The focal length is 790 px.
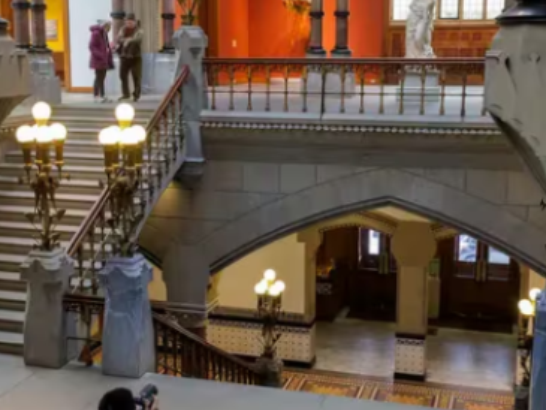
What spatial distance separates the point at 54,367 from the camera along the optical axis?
7448 millimetres

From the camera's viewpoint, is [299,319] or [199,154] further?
[299,319]

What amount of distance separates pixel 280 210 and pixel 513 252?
3200 mm

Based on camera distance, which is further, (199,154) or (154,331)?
(199,154)

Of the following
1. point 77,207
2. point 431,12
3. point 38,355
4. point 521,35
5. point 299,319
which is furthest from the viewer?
point 299,319

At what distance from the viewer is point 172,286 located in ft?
38.5

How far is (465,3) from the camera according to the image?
17.5m

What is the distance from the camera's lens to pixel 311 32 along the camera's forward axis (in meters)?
14.0

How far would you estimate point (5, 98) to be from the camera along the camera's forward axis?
398 centimetres

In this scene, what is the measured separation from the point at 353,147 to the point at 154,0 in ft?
19.7

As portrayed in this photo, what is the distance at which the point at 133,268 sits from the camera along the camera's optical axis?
713 centimetres

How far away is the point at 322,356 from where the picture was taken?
16.7 metres

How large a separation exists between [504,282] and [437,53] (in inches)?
225

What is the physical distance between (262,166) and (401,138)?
201 centimetres

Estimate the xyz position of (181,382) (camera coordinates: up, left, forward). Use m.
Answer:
(-1.55, 0.79, 7.02)

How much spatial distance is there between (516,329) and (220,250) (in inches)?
356

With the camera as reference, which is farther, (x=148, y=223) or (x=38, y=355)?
(x=148, y=223)

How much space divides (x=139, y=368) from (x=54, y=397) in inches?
29.7

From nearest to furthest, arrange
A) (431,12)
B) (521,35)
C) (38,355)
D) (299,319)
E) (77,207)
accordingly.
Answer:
(521,35)
(38,355)
(77,207)
(431,12)
(299,319)

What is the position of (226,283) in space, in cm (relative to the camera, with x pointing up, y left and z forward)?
(-163, 96, 1663)

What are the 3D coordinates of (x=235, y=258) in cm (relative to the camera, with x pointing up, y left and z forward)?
(-75, 53, 1139)

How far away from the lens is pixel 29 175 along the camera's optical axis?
23.1ft

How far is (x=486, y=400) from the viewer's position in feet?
46.5
